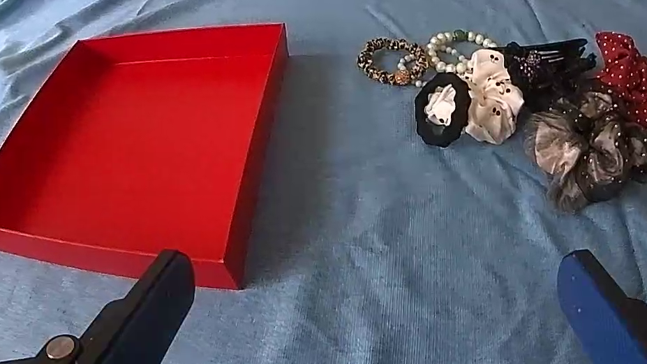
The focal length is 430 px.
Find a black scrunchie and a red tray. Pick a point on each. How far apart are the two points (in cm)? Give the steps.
Black scrunchie: pixel (433, 134), depth ~ 30.5 cm
Red tray: pixel (135, 153), depth ~ 29.9 cm
Gap across the image ~ 23.2 cm
Depth gap = 30.5 - 29.9 = 0.6 cm
Total distance = sqrt(gap across the image**2 + depth gap**2) = sqrt(23.2**2 + 0.6**2) = 23.2 cm
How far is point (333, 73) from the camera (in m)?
0.373
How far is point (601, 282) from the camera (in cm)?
8.5
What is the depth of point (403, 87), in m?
0.361
